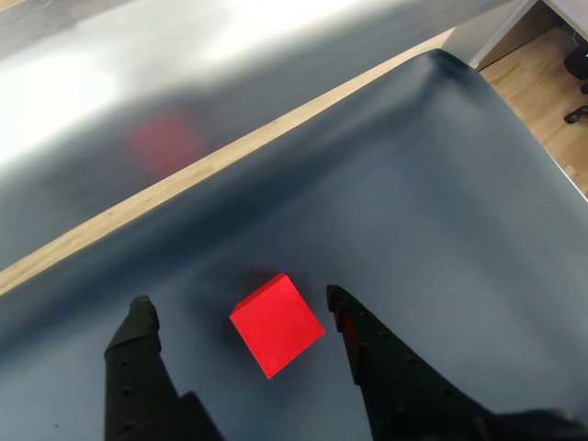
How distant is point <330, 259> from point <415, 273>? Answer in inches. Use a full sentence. As the crow flies, point <415, 273> to point <330, 259> is 1.7 inches.
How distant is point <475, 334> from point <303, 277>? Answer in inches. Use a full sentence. As the crow flies, point <303, 277> to point <475, 334> is 3.7 inches.
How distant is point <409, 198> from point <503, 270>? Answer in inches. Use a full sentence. As the crow flies, point <503, 270> to point <409, 198> is 2.7 inches.
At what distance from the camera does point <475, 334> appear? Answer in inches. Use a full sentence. The distance between the lens and point <475, 334> is 7.4 inches.
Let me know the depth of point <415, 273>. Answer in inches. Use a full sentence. The estimated depth of point <415, 273> from the camera is 7.9 inches.
